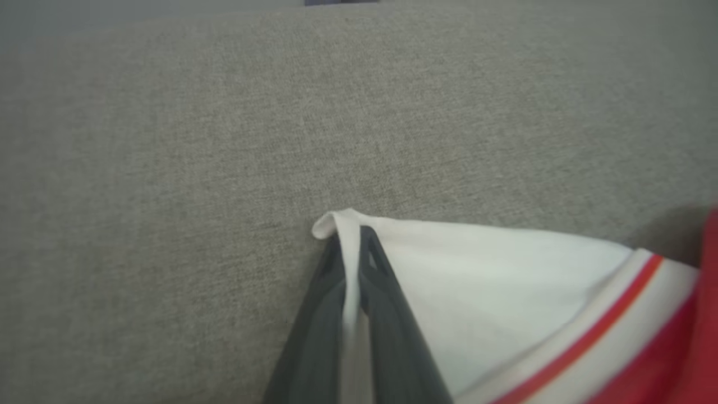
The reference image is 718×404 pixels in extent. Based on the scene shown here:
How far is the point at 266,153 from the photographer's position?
0.113 metres

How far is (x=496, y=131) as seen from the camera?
5.40 inches

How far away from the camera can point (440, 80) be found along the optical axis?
0.149 meters

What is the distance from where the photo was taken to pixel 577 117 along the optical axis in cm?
14.5

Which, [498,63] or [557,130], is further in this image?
[498,63]

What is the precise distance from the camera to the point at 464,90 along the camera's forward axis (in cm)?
14.7

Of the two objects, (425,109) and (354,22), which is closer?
(425,109)

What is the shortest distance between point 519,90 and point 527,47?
0.151 feet

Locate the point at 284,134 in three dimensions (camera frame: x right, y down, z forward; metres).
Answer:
(-0.033, -0.035, 0.121)

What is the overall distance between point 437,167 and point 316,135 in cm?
5.4

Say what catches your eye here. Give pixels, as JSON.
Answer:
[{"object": "white panel", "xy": [493, 280]}]

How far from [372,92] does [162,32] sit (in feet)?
0.433

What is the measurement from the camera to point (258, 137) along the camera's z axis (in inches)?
4.65

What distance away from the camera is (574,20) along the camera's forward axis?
20.3 cm

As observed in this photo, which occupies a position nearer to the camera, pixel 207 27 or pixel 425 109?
pixel 425 109

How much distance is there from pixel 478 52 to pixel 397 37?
1.96 inches

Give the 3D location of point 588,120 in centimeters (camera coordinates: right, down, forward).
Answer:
(12.4, -5.0, 14.4)

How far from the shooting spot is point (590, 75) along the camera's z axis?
0.166 m
